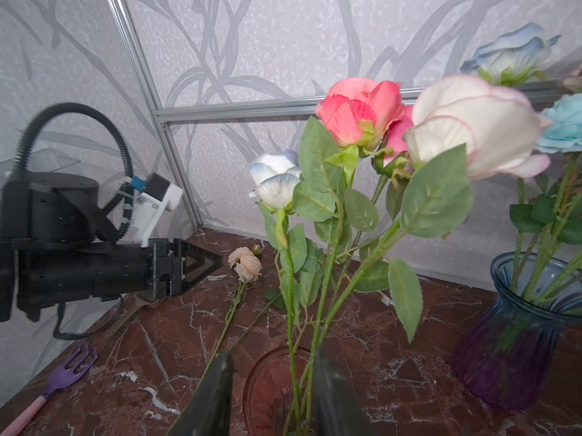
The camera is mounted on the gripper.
How far is the surface at (x=290, y=43) from me, looking through this camera? 52.5 cm
From this vantage point, how far off is the surface at (x=201, y=290)? 66.1 cm
Looking at this photo, what's the depth of the blue-purple vase at (x=530, y=321)? 32.7 cm
depth of the surface at (x=345, y=70) 51.5 cm
